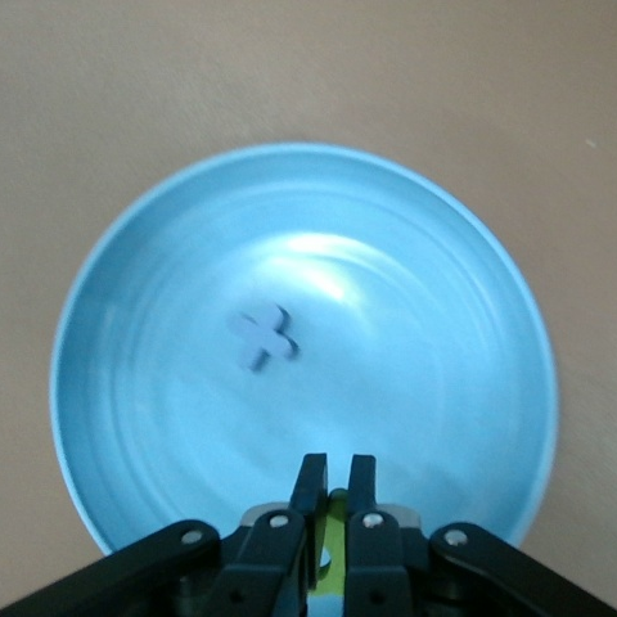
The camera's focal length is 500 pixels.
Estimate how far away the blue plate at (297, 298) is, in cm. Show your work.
Physical size ≈ 19.2 cm
Edge pixels: (54, 350), (548, 339)
Size in the image = √((548 - 54)² + (350 - 339)²) = 494 px
Depth = focal length · physical size / size in the image = 500 · 19.2 / 494 = 19.4 cm
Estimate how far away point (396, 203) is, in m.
0.20
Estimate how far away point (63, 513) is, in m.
0.23
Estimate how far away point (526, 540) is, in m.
0.21
